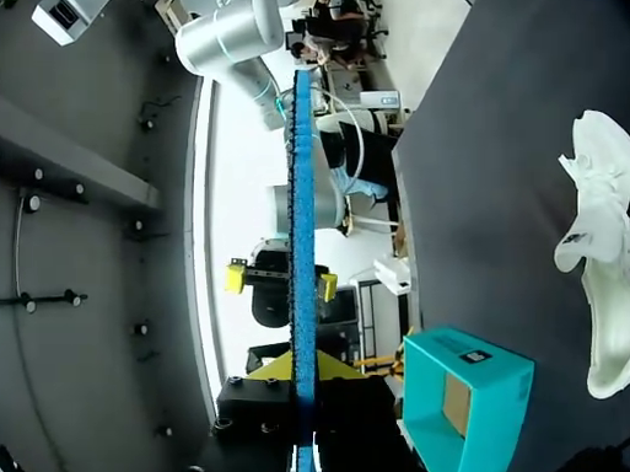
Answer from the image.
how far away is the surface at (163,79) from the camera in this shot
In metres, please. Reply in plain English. Roughly 3.21 m from the viewpoint.
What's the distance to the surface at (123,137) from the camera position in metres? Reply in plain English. About 2.43 m from the camera.
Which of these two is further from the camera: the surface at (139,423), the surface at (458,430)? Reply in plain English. The surface at (139,423) lies farther out.
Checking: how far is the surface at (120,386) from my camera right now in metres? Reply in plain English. Somewhere near 1.86 m.
